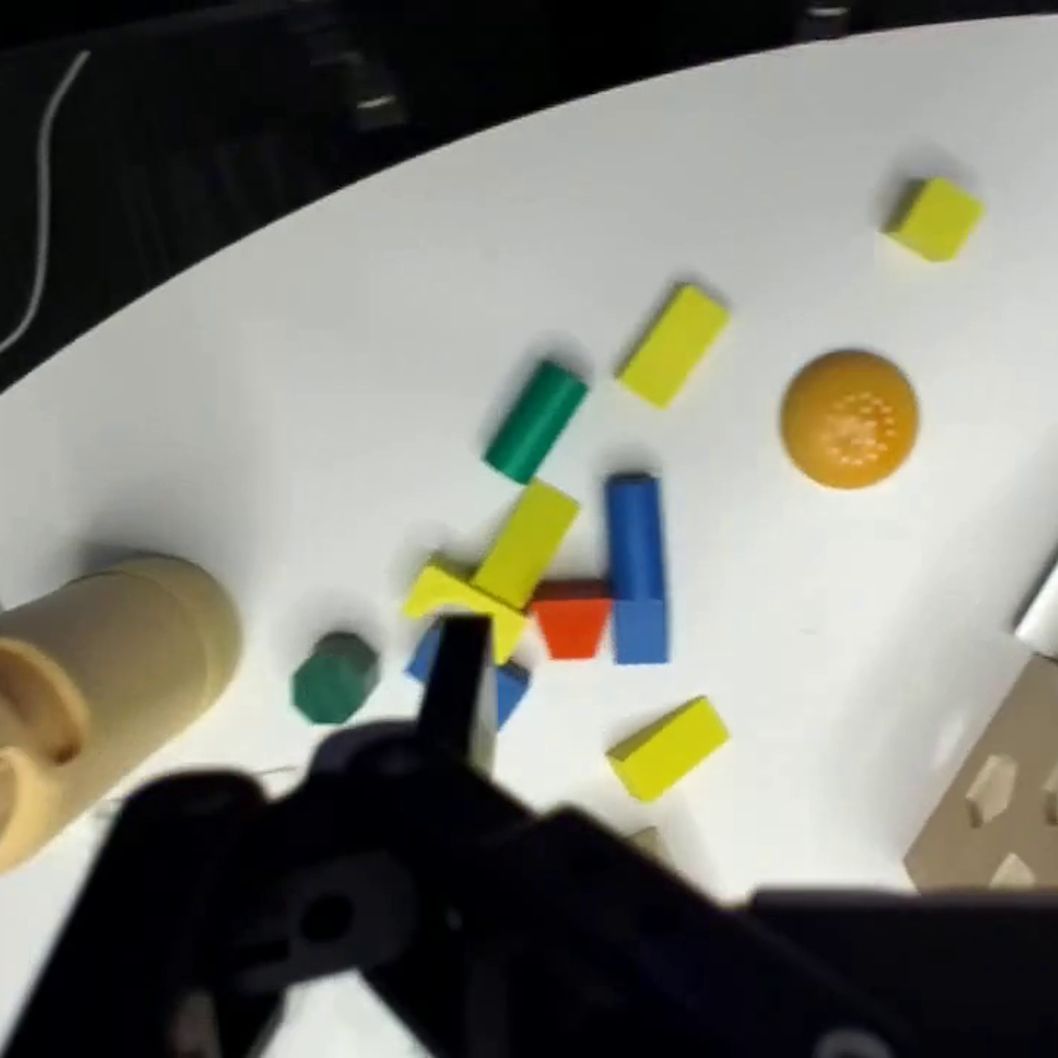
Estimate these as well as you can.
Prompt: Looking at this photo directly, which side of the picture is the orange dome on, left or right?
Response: right

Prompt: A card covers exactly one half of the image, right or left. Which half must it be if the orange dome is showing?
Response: left

